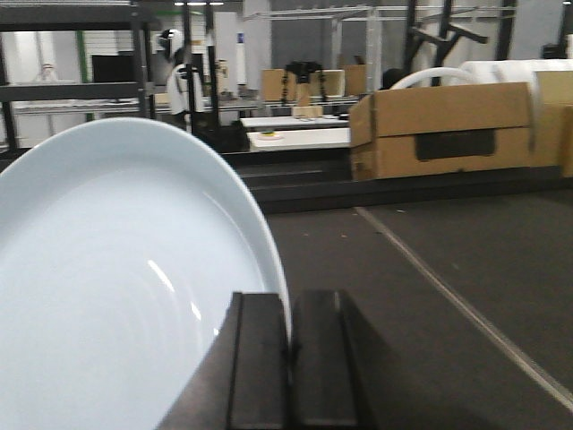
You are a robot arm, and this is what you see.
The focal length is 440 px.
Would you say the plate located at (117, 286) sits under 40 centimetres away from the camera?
Yes
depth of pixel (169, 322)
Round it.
Close to 18 centimetres.
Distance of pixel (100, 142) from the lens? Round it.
Approximately 20 centimetres.
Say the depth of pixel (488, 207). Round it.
Somewhere near 124 centimetres.
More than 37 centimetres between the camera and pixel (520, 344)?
Yes
